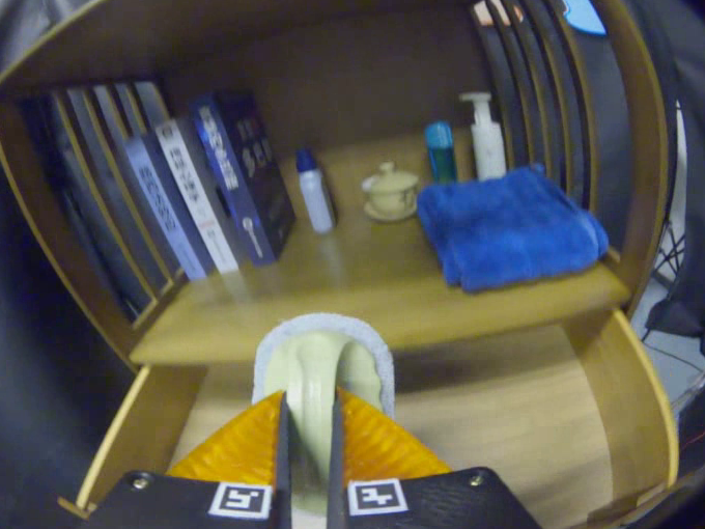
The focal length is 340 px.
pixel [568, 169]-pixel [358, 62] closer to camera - pixel [568, 169]
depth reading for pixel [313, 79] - 44.8 cm
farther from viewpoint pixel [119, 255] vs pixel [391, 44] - pixel [119, 255]
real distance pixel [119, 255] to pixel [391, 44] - 71.7 cm
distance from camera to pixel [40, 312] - 45.2 cm
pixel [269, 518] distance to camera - 5.2 cm
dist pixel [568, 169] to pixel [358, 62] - 34.6 cm
